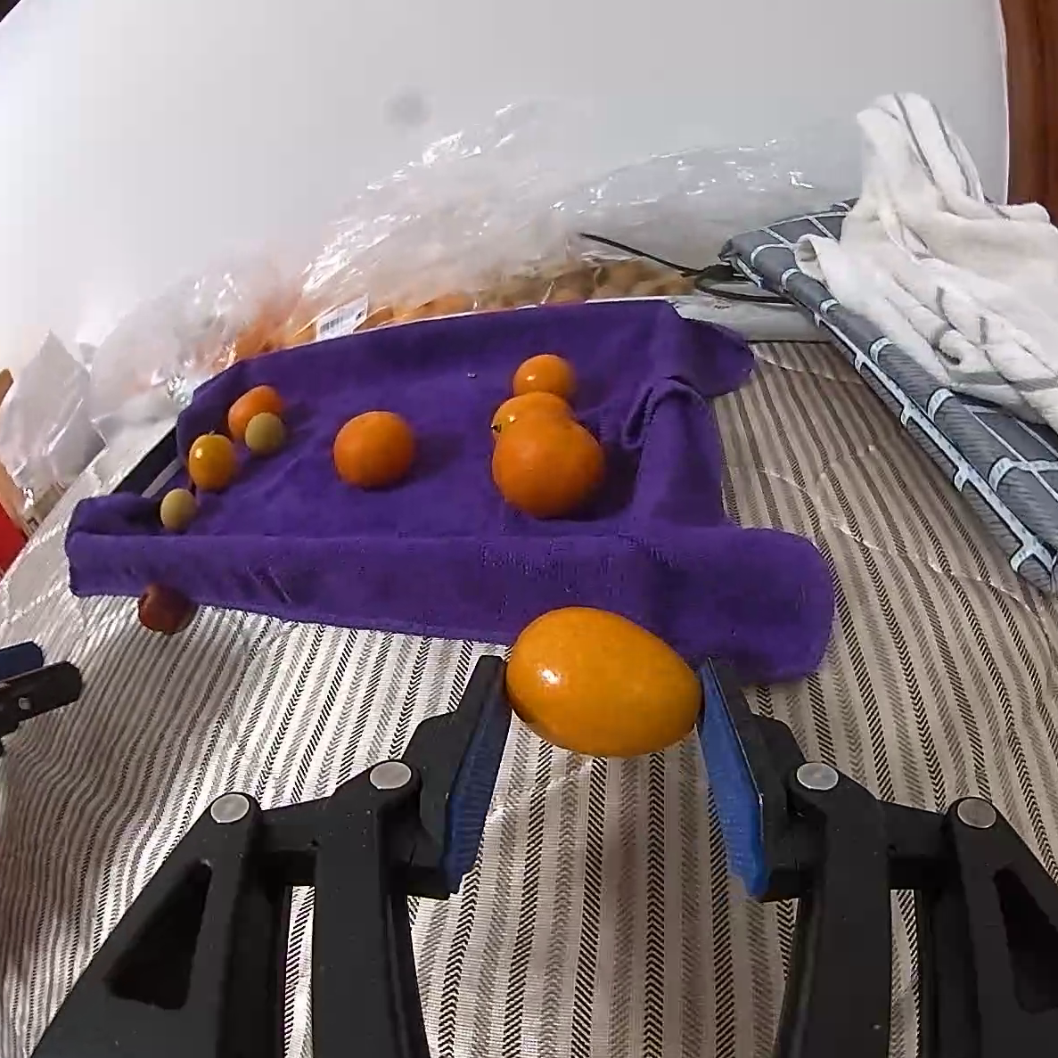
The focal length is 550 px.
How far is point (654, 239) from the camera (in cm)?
35.6
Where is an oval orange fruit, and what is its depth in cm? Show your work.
Pixel: (545, 466)
Edges: (499, 491), (597, 440)
Span in pixels = sqrt((597 - 499)^2 + (491 - 440)^2) = 110 px
True span: about 4.1 cm
Depth = focal length * true span / span in pixels = 550 * 4.1 / 110 = 20.5 cm
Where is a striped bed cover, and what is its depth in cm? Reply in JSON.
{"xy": [615, 921], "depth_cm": 10.7}
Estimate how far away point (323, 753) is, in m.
0.15
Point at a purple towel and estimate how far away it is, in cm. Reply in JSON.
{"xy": [431, 554], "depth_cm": 15.9}
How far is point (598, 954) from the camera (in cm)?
10.1
